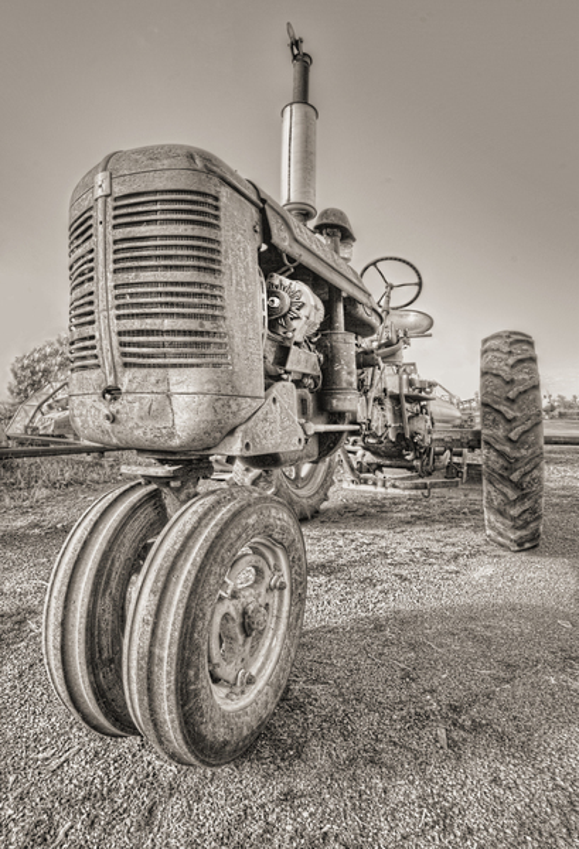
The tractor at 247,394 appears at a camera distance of 1.78m.
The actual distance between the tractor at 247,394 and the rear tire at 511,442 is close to 2.12m.
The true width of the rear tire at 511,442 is 0.34m.
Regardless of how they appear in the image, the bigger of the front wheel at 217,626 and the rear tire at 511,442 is the rear tire.
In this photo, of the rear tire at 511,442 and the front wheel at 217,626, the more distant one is the rear tire.
